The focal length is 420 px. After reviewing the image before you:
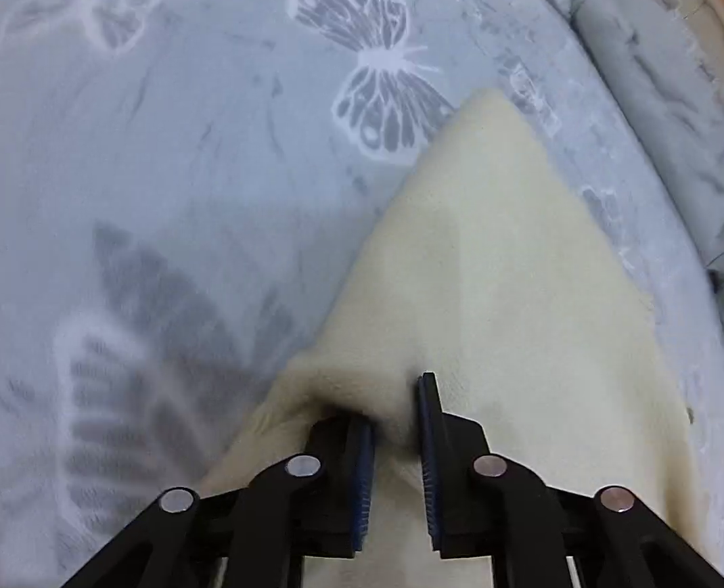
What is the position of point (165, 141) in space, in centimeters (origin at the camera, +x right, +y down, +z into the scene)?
(-6.0, -4.5, 11.0)

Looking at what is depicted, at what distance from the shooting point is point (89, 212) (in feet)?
0.303

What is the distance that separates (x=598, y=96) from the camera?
452 mm

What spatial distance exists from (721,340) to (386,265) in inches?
34.27

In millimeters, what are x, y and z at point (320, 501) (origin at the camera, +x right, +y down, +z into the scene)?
(-8, 39, 72)

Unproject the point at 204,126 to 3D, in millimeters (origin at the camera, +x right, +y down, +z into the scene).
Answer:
(-51, -53, 119)

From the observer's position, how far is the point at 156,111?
110 millimetres

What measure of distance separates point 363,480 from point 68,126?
12.2cm

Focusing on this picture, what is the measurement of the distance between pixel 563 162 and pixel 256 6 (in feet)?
0.794

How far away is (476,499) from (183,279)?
8.8 cm

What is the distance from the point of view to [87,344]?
0.279ft

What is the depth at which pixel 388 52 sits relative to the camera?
0.189 m

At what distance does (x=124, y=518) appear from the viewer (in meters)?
0.077

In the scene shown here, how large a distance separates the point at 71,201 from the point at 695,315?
687 mm

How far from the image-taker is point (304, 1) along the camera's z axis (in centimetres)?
16.4

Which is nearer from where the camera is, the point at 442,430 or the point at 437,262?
the point at 442,430

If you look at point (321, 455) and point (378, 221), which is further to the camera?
point (378, 221)

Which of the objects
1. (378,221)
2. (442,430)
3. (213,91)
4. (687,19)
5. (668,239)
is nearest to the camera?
(442,430)

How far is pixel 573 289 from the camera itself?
0.222 metres

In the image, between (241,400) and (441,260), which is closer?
(241,400)

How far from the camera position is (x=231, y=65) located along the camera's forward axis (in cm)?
13.1

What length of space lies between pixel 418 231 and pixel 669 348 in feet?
1.135

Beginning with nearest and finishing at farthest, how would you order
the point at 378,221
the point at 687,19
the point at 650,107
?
the point at 378,221 < the point at 650,107 < the point at 687,19
